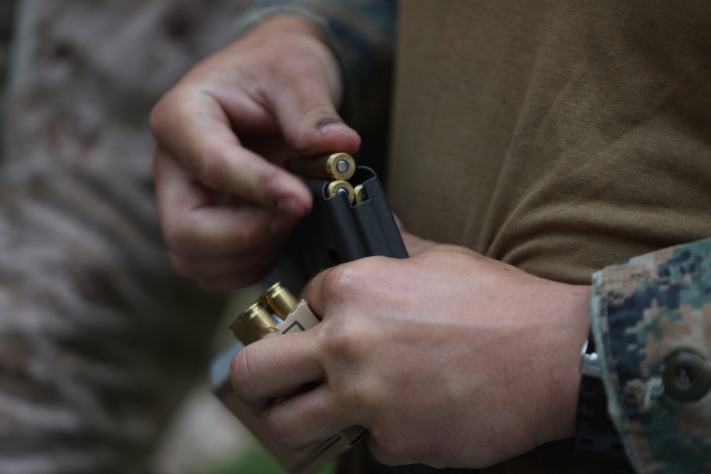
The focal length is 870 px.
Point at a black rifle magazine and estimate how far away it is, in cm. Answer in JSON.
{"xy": [344, 227], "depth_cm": 36.7}
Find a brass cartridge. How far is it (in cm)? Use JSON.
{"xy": [325, 166], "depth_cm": 38.2}
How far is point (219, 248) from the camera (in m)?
0.42
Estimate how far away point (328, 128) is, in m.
0.39
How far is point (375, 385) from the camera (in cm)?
32.2
